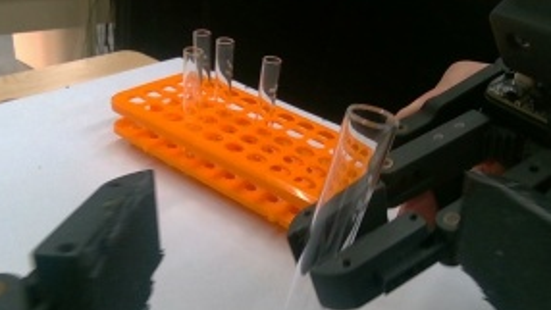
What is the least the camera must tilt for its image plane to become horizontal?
Roughly 61 deg
